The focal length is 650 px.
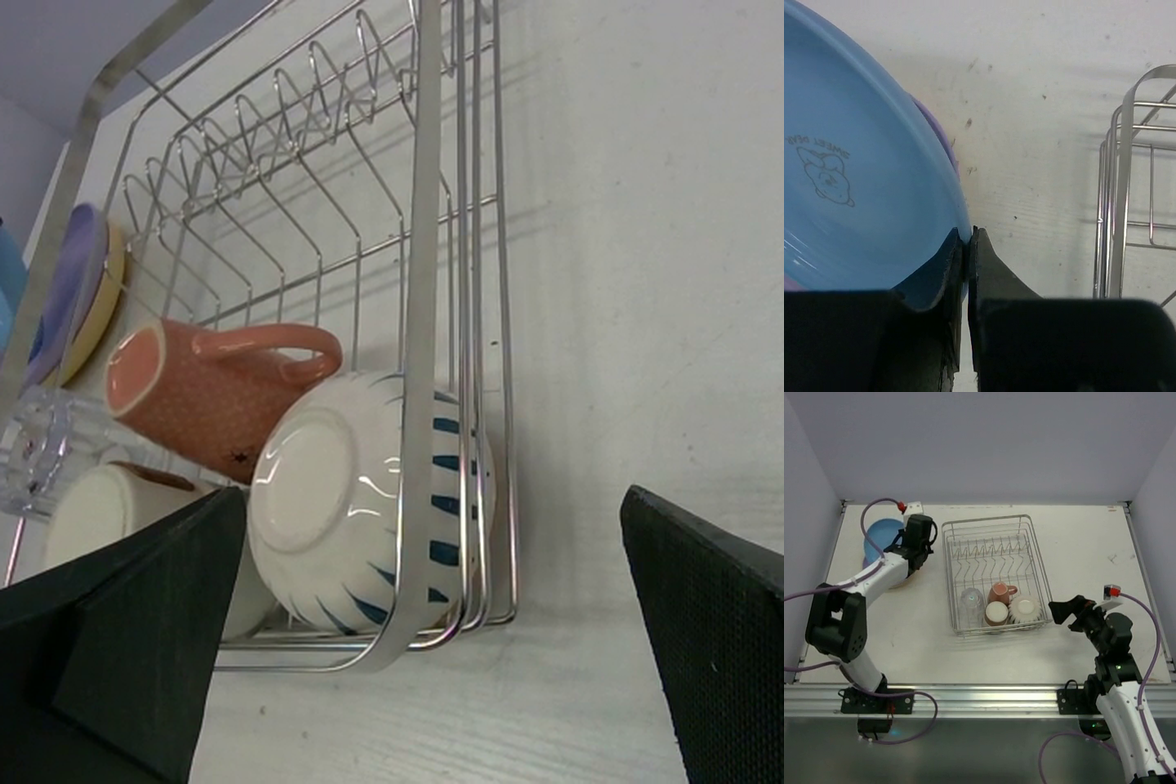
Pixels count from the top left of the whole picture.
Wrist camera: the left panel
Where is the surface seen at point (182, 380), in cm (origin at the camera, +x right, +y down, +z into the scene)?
(-8.7, -0.5, 27.2)

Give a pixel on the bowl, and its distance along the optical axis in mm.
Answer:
(341, 506), 226 mm

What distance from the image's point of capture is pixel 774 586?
0.273 feet

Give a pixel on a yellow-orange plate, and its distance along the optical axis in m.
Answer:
(105, 302), 0.568 m

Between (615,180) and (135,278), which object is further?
(135,278)

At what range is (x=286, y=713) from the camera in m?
0.312

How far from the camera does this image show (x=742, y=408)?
227 millimetres

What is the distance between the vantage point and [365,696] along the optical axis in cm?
28.7

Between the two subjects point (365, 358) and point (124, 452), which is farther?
point (365, 358)

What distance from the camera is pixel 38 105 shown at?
2.836 feet

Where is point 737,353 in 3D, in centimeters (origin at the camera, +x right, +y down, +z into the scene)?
(13.1, -1.5, 23.5)

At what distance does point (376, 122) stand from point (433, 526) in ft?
1.037

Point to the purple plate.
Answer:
(68, 294)

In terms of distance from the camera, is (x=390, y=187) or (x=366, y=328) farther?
(x=390, y=187)

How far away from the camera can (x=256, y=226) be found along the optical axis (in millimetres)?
489

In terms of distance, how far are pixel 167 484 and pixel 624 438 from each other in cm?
19.3

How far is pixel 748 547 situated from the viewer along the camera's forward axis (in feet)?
0.332

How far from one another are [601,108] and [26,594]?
0.326 metres

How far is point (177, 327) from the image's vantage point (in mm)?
282

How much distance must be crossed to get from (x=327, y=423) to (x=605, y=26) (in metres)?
0.264
